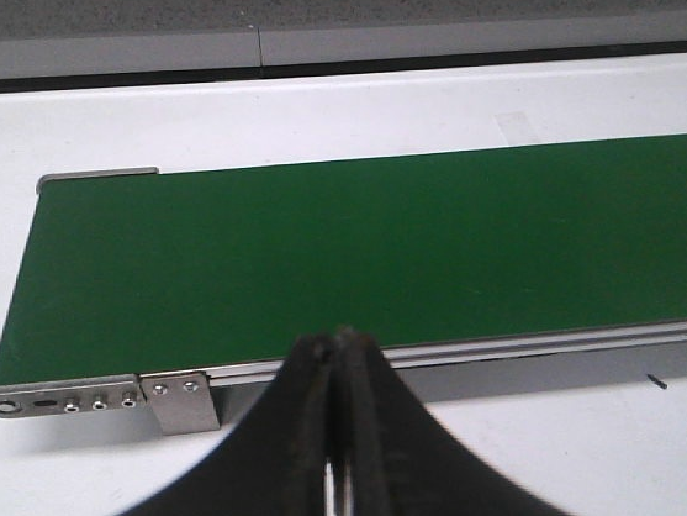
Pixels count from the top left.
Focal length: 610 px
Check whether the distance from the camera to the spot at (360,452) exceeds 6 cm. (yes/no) Yes.
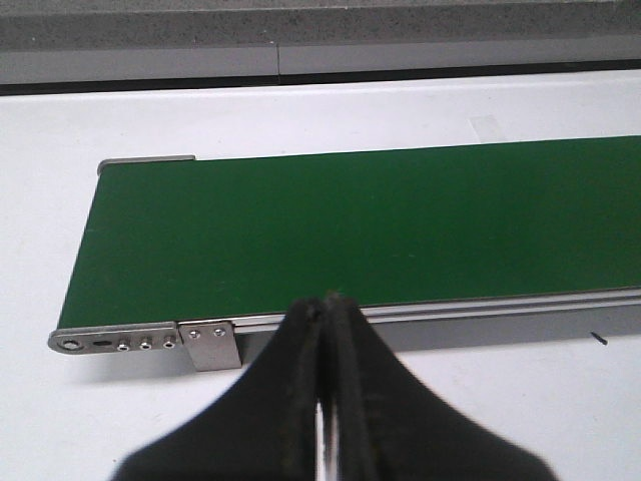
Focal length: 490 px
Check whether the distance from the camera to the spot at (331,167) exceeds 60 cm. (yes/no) No.
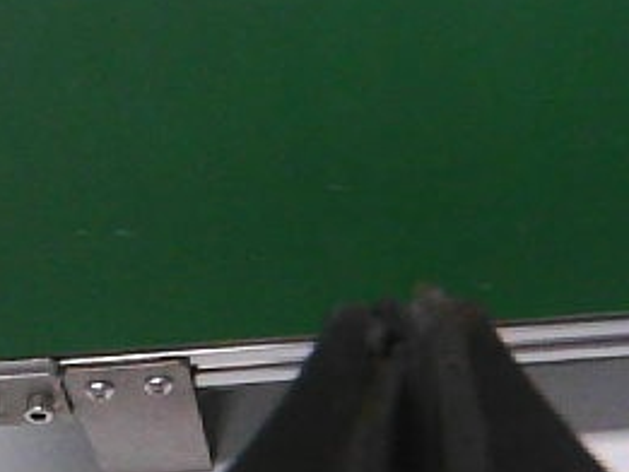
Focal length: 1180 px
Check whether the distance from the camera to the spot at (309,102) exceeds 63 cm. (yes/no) No.
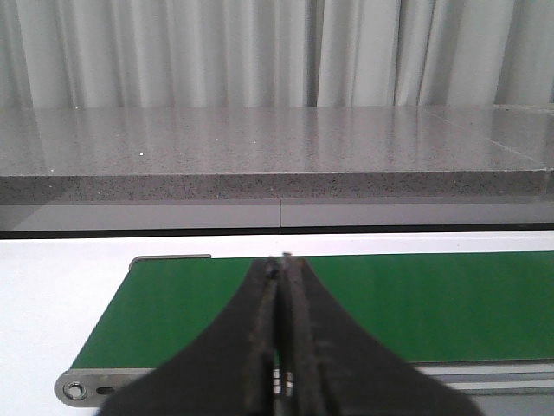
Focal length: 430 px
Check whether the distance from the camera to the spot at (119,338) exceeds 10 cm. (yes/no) Yes.
